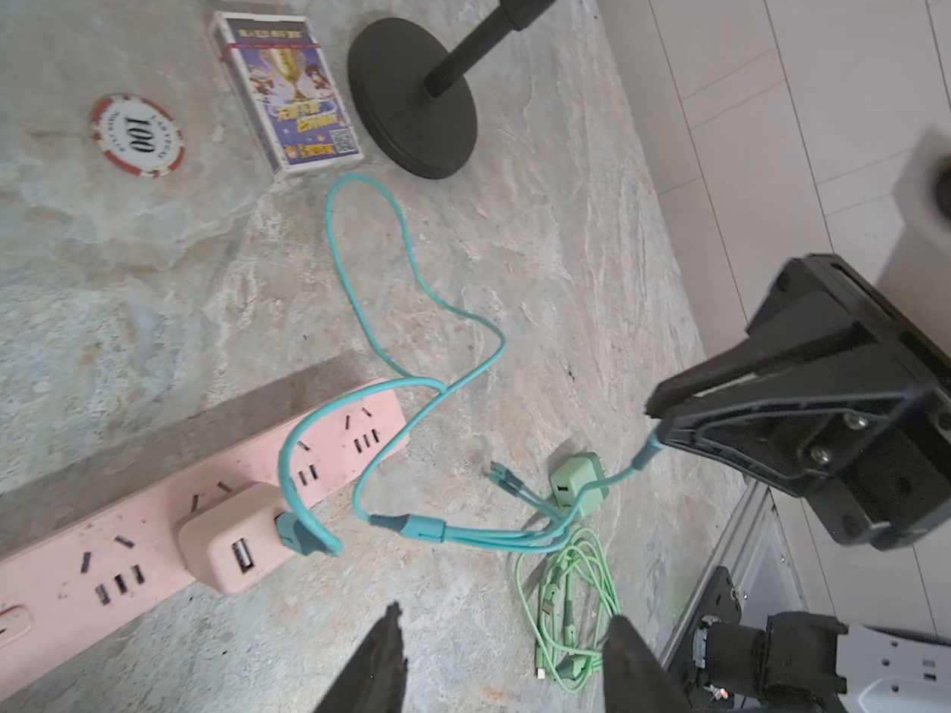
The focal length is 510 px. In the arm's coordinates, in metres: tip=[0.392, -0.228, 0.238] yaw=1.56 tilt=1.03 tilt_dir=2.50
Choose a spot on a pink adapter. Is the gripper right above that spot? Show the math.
Pink adapter: at (233, 547)
Where the gripper would land: (238, 571)
Offset right in the image ≈ -0.003 m
Offset up in the image ≈ 0.009 m
Image right, in the arm's axes = (cos(yaw), sin(yaw)) = (cos(1.56), sin(1.56)) = (0.011, 1.000)
Image up, in the arm's axes = (-sin(yaw), cos(yaw)) = (-1.000, 0.011)
Move = offset right · image right + offset up · image up = -0.003 · (0.011, 1.000) + 0.009 · (-1.000, 0.011) = (-0.009, -0.003) m
Target = tip + move = (0.392, -0.228) + (-0.009, -0.003) = (0.383, -0.231) m
Distance to move = √((-0.009)² + (-0.003)²) = 0.009 m
Lined up (within 0.02 m)? 0.009 < 0.02, so yes
